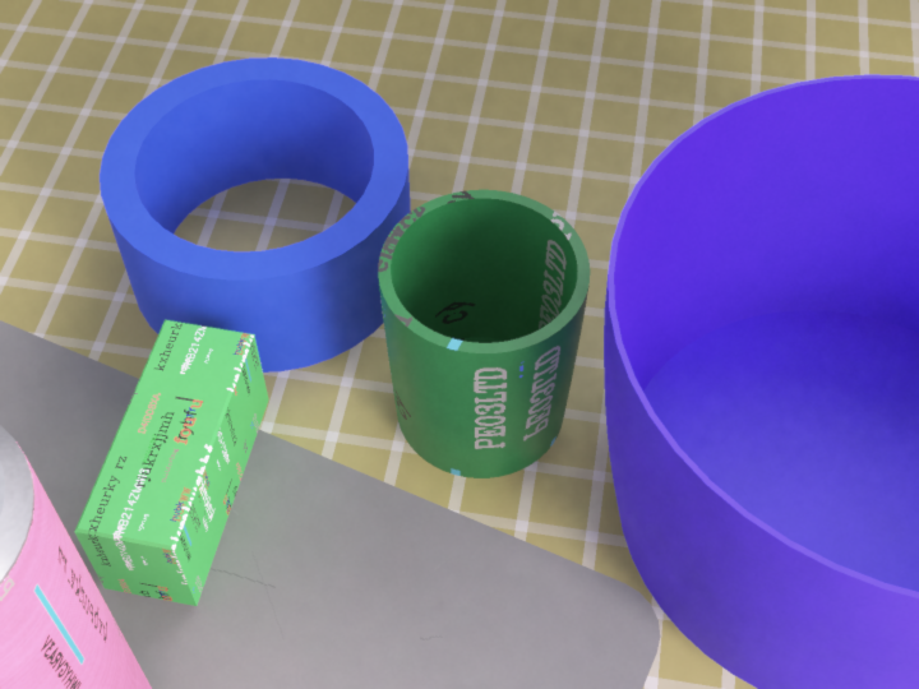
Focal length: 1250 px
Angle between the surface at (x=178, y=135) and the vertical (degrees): 0
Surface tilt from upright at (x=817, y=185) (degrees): 7
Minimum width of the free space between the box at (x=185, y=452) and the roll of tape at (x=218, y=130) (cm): 1
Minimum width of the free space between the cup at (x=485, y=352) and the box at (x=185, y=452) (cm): 4
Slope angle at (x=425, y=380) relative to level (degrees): 88
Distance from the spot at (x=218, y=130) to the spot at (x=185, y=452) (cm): 14
